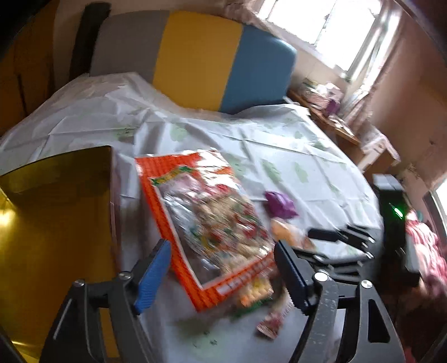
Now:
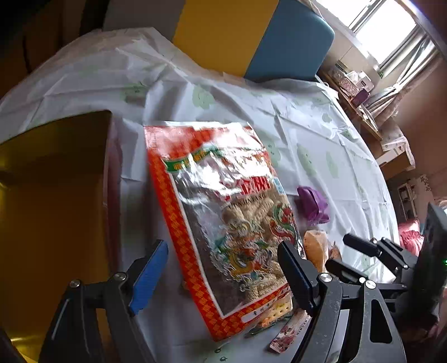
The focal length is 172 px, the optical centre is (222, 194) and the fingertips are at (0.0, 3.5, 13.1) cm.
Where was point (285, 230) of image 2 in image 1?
[247, 220]
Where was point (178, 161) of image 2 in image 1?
[160, 179]
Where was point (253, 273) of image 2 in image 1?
[223, 252]
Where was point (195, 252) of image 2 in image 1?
[177, 240]
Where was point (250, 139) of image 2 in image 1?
[216, 159]
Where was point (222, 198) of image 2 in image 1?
[193, 199]
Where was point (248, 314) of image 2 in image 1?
[224, 287]
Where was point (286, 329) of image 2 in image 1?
[271, 312]
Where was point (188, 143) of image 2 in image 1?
[167, 166]
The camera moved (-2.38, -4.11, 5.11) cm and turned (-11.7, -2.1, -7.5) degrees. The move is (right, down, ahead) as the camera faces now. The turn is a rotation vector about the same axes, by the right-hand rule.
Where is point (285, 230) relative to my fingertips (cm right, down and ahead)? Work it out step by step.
In image 1: (247, 220)
Lens distortion: small
Without the rotation = (247, 220) rotated by (11.7, 2.1, 7.5) degrees = (252, 188)
Parallax in y = 188 - 230 = -42 px
Pixels from centre = 188 - 194 = -6 px
Depth = (focal length * move down - pixels from centre * move ahead) / parallax = (172 * (-4.11) - (-6) * 5.11) / (-42) = (-706.92 - (-30.66)) / (-42) = -676.26 / (-42) = 16.1 cm
Right of the camera ≈ 6.3 cm
Down from the camera ≈ 3.6 cm
From the fingertips = (right, down, depth) - fingertips = (6.3, 3.6, 16.1) - (0.0, 3.5, 13.1) = (6.3, 0.1, 3.0) cm
Between the fingers? no
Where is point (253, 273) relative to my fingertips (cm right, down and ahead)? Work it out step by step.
In image 1: (223, 252)
Lens distortion: small
Without the rotation = (223, 252) rotated by (11.7, 2.1, 7.5) degrees = (224, 215)
Parallax in y = 215 - 273 = -58 px
Pixels from centre = 215 - 194 = 21 px
Depth = (focal length * move down - pixels from centre * move ahead) / parallax = (172 * (-4.11) - 21 * 5.11) / (-58) = (-706.92 - 107.31) / (-58) = -814.23 / (-58) = 14.0 cm
Right of the camera ≈ 2.8 cm
Down from the camera ≈ 7.0 cm
From the fingertips = (right, down, depth) - fingertips = (2.8, 7.0, 14.0) - (0.0, 3.5, 13.1) = (2.8, 3.5, 0.9) cm
Between the fingers? no
